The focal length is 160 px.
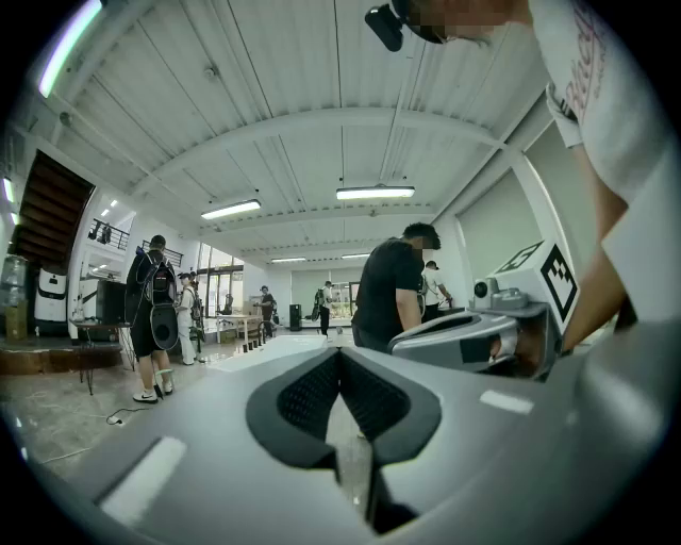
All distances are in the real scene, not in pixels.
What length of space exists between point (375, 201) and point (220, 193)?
2.712m

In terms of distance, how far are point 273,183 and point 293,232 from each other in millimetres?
1683

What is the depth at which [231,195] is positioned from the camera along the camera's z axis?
227.0cm

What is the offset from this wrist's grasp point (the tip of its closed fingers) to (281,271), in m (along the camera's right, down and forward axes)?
(-1.774, -0.064, 4.759)

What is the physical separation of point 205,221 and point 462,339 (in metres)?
4.283

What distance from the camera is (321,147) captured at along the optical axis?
5.409 ft

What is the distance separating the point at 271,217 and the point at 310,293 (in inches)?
100.91

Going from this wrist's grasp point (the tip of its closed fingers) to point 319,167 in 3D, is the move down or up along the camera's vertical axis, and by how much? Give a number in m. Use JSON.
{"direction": "up", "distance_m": 1.496}

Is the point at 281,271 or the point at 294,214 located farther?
the point at 281,271

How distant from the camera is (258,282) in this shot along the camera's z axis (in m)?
4.894

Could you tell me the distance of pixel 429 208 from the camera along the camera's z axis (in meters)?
2.892

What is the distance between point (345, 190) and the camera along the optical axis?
80.95 inches

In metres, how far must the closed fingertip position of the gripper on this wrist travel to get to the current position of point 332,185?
2.661

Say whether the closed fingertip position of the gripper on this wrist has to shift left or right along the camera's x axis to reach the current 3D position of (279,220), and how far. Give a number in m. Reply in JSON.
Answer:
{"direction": "left", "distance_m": 1.175}

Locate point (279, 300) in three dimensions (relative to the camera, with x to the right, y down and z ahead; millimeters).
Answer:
(-1822, 887, 4793)

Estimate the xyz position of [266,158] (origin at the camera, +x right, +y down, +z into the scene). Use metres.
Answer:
(-0.908, -1.460, 1.695)

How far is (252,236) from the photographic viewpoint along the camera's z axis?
12.554ft

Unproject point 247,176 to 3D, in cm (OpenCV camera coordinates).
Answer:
(-130.6, -139.2, 193.7)

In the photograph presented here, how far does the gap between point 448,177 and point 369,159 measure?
4.543ft

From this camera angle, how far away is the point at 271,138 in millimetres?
1442

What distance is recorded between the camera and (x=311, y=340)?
2039 millimetres

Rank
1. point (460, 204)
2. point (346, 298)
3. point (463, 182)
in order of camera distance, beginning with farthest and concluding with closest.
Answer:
point (346, 298), point (460, 204), point (463, 182)

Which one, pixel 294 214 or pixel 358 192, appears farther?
pixel 294 214

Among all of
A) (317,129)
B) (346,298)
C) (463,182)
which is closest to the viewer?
(317,129)

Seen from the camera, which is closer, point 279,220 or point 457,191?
point 457,191

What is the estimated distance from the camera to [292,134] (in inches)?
56.45

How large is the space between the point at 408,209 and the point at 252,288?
492.0 centimetres
